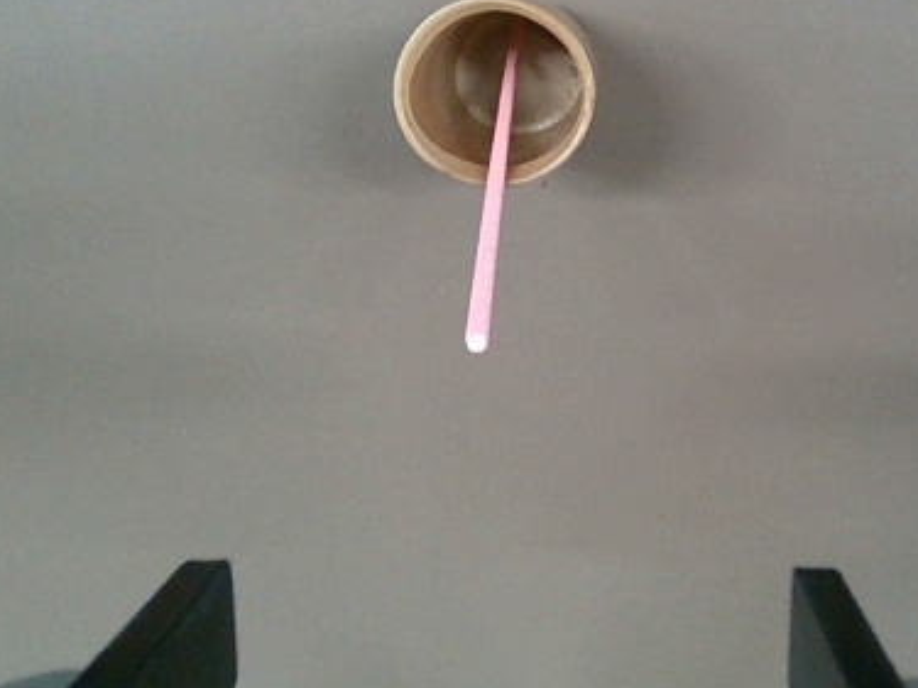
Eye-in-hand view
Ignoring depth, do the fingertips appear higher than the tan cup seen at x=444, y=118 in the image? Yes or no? no
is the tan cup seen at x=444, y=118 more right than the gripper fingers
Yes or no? no
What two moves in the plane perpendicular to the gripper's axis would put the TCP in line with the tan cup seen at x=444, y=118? left: 5.2 centimeters, up: 8.5 centimeters
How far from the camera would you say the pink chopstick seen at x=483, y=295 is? 35.6 centimeters
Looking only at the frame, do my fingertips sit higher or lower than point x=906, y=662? higher
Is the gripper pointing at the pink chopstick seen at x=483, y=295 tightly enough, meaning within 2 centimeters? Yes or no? no
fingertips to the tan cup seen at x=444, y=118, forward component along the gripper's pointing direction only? 29.6 centimeters
